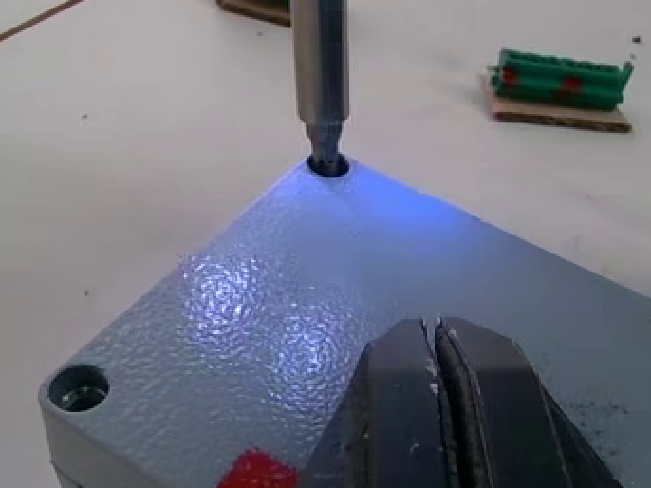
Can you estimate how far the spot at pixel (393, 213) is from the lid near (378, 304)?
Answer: 23 mm
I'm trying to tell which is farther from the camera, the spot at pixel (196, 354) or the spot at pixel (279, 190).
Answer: the spot at pixel (279, 190)
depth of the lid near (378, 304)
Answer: 120 mm
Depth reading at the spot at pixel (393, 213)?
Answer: 137 mm
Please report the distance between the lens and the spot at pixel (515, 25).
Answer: 313 mm
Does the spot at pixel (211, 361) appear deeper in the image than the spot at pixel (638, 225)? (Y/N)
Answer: N
